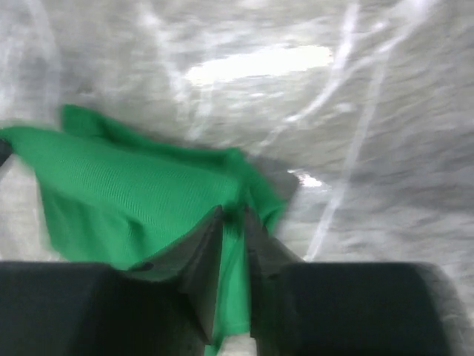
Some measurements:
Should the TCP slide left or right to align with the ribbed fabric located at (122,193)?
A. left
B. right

A.

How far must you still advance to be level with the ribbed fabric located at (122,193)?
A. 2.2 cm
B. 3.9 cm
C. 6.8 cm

A.

